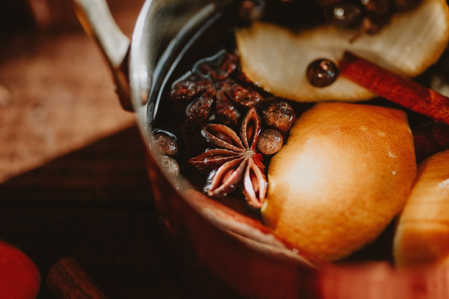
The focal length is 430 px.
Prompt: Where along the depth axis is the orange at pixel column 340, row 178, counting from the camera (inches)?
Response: 5.5

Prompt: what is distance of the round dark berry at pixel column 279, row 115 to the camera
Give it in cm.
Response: 15.4

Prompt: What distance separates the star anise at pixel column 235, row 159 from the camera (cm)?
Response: 15.3

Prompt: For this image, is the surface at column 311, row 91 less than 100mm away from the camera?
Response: No

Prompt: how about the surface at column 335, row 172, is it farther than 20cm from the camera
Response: No

